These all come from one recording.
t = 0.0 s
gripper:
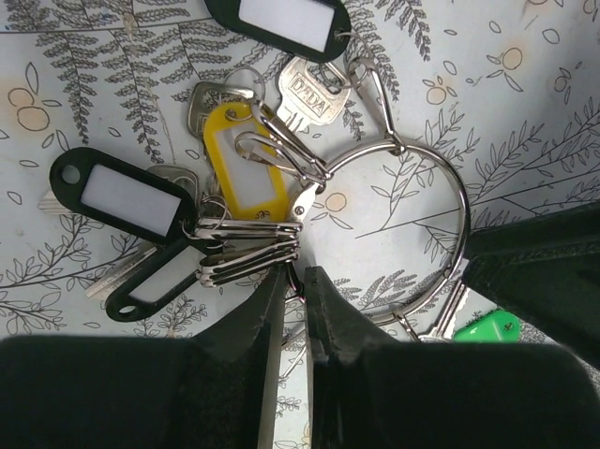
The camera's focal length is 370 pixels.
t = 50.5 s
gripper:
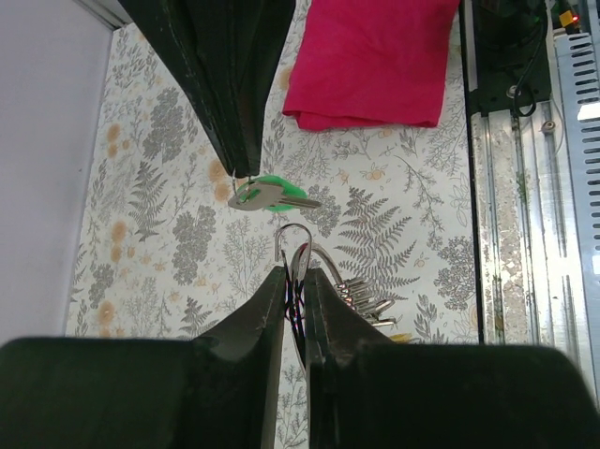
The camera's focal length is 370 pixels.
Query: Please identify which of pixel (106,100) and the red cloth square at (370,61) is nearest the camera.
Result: red cloth square at (370,61)
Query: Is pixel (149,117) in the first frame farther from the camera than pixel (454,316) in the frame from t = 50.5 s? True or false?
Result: false
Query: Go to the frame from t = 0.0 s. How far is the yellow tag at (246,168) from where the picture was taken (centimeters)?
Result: 13.2
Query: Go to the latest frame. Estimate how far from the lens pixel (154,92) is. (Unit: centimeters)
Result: 69.8
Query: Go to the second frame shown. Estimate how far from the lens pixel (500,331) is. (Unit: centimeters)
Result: 37.0
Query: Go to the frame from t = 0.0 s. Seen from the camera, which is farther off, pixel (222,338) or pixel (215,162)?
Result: pixel (215,162)
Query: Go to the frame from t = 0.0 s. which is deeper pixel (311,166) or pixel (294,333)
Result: pixel (294,333)
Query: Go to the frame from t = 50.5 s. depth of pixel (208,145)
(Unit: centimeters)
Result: 60.4
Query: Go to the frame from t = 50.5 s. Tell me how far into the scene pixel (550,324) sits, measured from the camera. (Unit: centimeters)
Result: 35.2
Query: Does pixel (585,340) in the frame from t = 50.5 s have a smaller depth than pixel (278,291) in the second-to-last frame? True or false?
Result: false
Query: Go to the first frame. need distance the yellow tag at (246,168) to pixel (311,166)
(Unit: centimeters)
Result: 2.4
